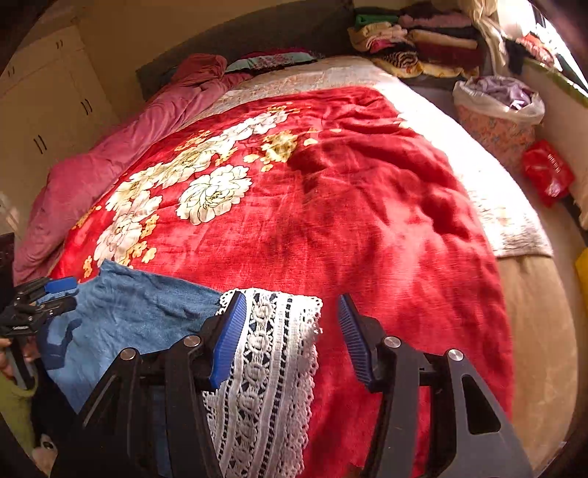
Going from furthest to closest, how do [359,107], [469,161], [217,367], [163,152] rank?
[163,152] → [359,107] → [469,161] → [217,367]

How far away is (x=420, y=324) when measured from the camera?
0.401ft

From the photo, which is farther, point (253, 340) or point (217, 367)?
point (253, 340)

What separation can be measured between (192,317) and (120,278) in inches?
5.59

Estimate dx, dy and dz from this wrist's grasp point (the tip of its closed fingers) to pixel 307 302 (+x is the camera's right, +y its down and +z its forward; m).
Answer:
(0.009, 0.001, 0.007)

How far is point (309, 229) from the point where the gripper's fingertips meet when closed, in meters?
0.08

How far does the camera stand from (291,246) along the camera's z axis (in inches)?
7.29

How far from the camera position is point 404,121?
0.870 feet

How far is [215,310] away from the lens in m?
0.15

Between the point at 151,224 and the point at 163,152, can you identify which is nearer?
the point at 151,224

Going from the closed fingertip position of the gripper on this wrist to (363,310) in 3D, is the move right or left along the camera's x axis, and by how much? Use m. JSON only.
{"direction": "right", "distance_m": 0.045}

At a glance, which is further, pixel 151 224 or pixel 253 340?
pixel 151 224

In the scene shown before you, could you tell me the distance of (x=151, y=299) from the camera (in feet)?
0.58

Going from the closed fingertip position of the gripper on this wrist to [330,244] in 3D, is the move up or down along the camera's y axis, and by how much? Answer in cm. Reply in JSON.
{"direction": "up", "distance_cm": 3.4}

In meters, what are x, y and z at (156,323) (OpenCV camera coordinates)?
(-0.117, 0.071, 0.161)

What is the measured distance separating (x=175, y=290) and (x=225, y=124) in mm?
463

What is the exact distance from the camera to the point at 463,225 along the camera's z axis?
14.9 centimetres

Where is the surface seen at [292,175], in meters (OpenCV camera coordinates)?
(0.001, -0.080, 0.261)

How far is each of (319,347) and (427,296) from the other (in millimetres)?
82

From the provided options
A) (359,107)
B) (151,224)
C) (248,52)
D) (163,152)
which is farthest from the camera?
(248,52)

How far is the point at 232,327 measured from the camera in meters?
0.10

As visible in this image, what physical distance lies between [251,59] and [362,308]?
5.626ft

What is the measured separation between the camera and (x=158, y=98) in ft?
2.52

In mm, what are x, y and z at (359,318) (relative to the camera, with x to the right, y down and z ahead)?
(30, 34, 93)

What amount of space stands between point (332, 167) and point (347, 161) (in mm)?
18

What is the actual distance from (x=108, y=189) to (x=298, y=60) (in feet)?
4.50

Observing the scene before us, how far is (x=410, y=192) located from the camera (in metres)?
0.19
